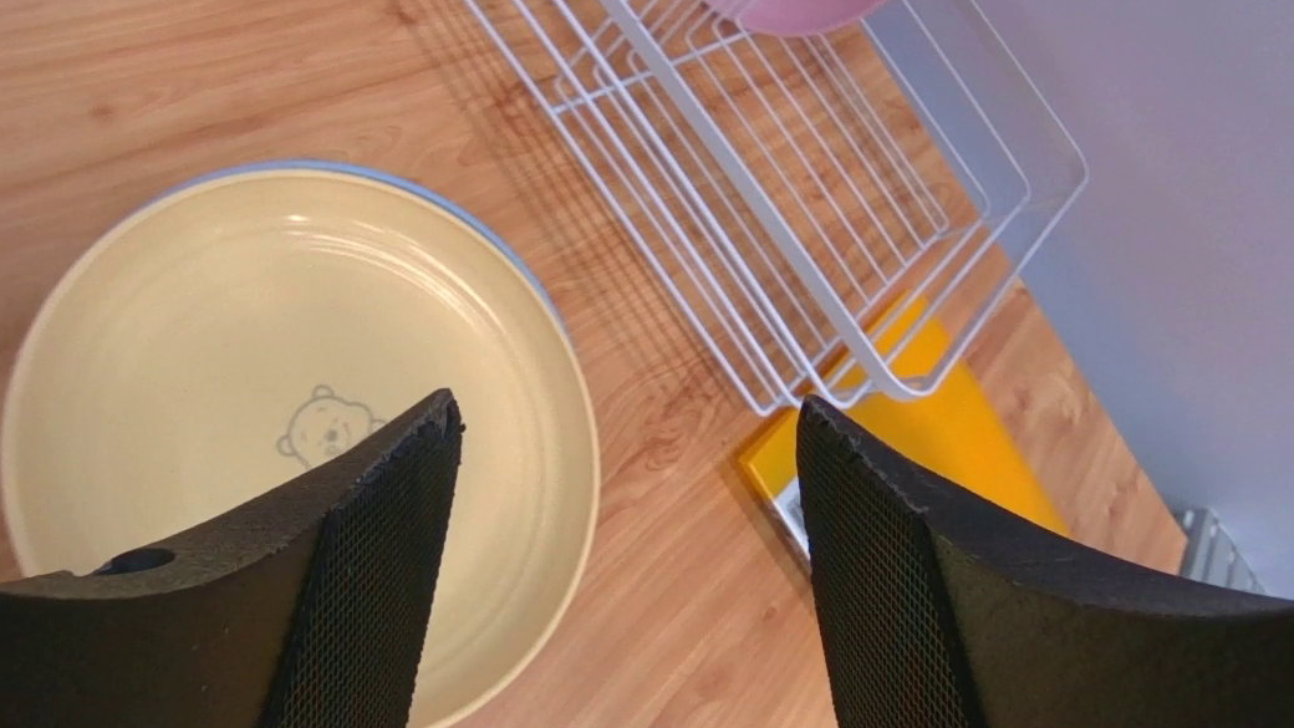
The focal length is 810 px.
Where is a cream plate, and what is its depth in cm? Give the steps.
Position in the image: (234, 342)
Endpoints: (45, 302), (591, 542)
Size in the image = √((591 − 45)² + (542 − 302)²) = 596 px
Actual size ≈ 20.3 cm
Distance from the camera = focal length × actual size / size in the image = 810 × 20.3 / 596 = 27.6 cm
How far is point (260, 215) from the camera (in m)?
0.302
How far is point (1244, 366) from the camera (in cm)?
64.5
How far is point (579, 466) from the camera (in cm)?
33.8
